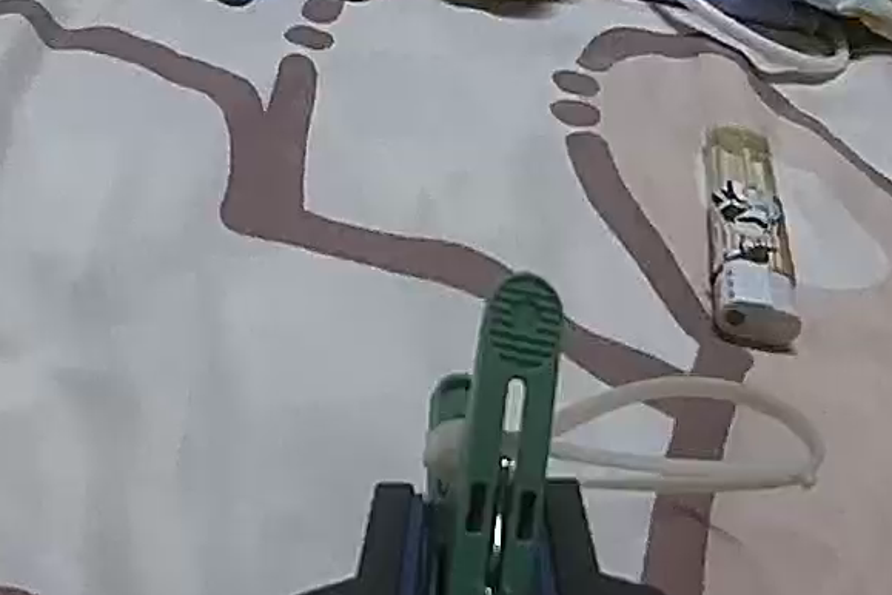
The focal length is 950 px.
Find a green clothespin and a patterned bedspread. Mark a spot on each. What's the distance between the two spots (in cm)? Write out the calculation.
Green clothespin: pixel (490, 506), depth ≈ 10.7 cm
Patterned bedspread: pixel (54, 310), depth ≈ 16.6 cm
Offset in the image plane ≈ 8.2 cm
Depth offset = 16.6 - 10.7 = 5.9 cm
Total distance = √(offset in the image plane² + depth offset²) = √(8.2² + 5.9²) = 10.1 cm
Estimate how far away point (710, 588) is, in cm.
15.3
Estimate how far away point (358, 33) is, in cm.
26.0
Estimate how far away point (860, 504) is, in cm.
17.1
